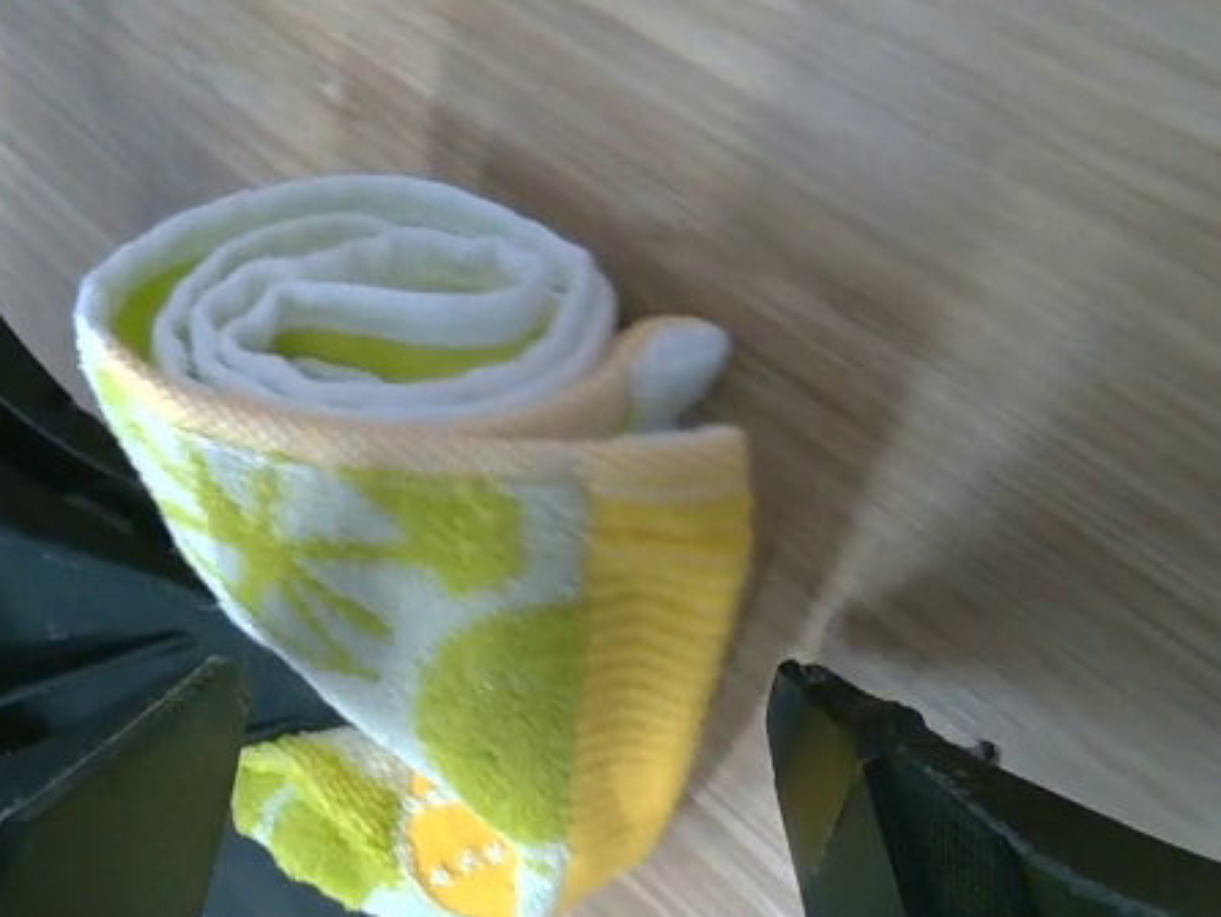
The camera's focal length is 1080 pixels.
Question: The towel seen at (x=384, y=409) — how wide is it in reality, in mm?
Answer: 71 millimetres

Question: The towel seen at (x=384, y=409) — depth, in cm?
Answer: 12.8 centimetres

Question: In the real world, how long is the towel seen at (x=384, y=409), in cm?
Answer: 11.7 centimetres

